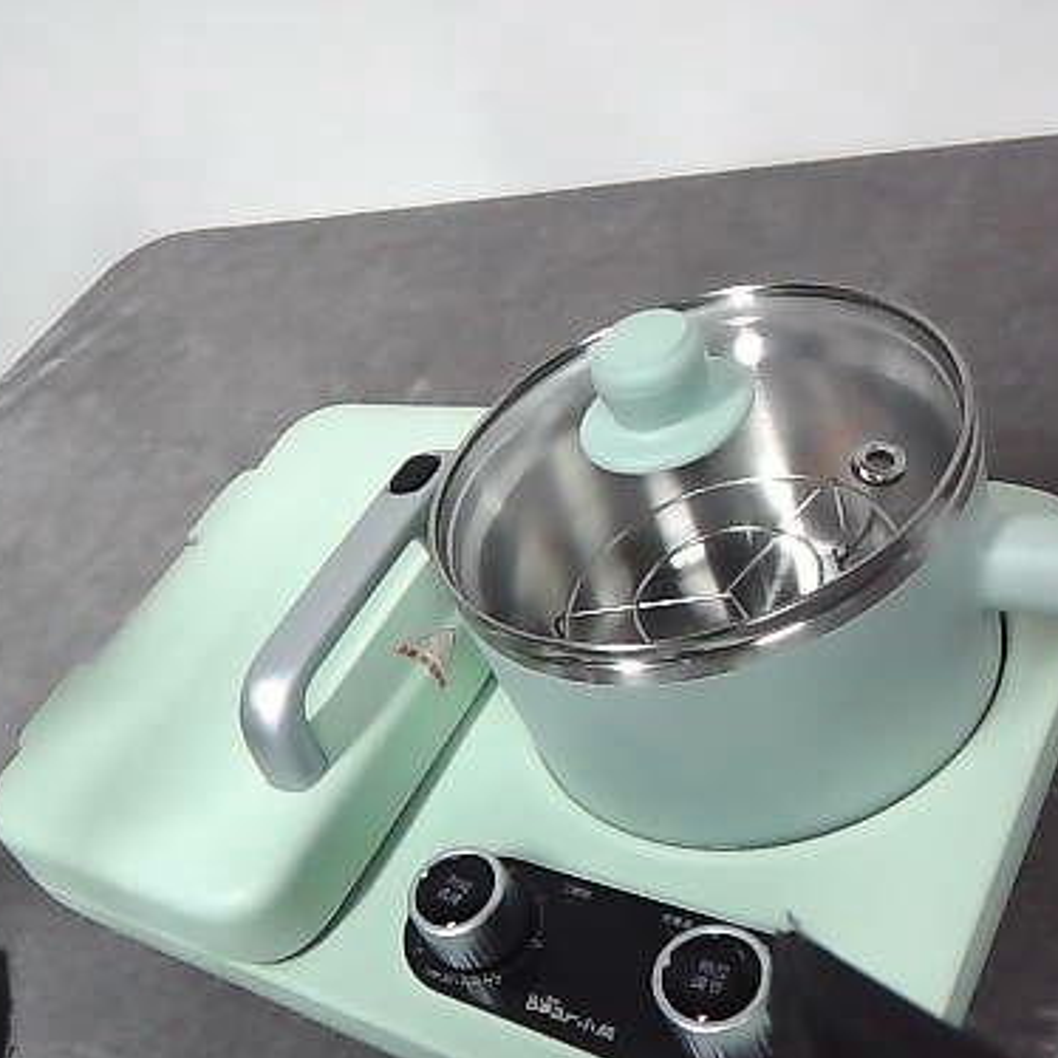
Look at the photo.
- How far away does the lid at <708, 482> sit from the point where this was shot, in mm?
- It's about 359 millimeters away.
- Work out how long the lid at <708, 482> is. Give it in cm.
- Around 15.3 centimeters, longest side.
